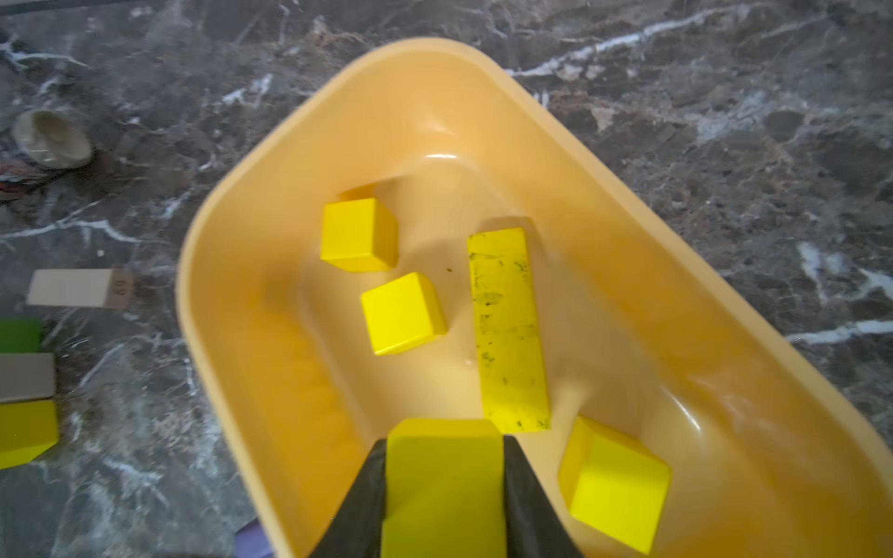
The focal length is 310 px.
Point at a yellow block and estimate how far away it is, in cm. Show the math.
Position in the image: (445, 488)
Edge pixels: (387, 488), (503, 488)
Size in pixels = 503 − 387 = 116 px
True size ≈ 2.8 cm
Distance = focal length × true size ÷ size in pixels = 310 × 2.8 ÷ 116 = 7.5 cm
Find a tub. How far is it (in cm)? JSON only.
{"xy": [270, 377], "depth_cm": 14.1}
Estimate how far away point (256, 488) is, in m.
0.110
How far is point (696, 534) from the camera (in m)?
0.128
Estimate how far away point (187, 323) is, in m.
0.128
